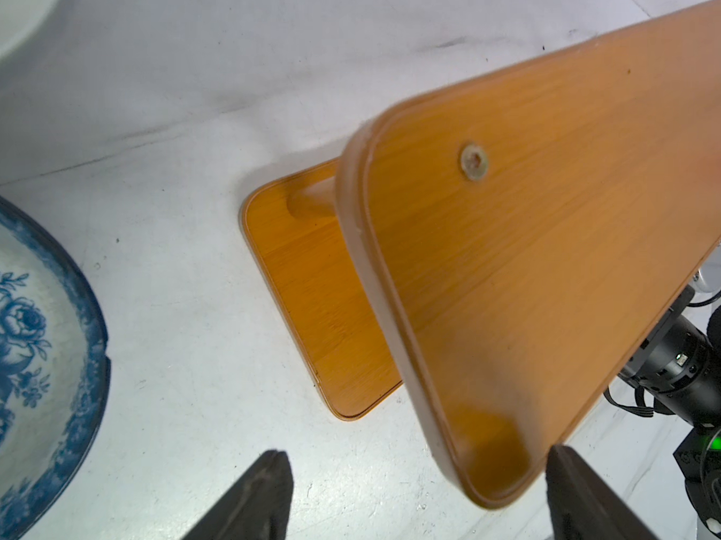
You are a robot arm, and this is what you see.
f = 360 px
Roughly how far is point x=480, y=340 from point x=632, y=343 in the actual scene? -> 7.3 centimetres
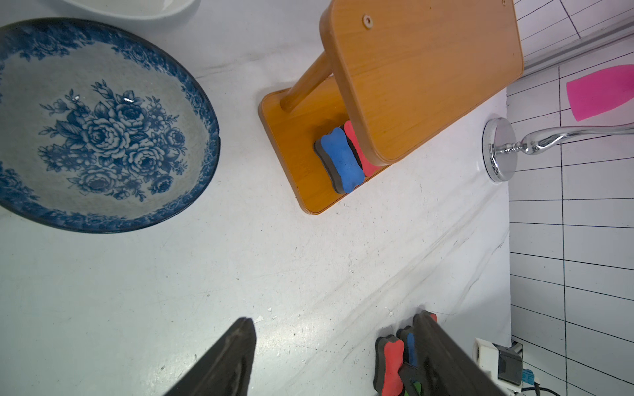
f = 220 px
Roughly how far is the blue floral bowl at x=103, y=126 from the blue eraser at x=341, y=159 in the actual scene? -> 20.7 centimetres
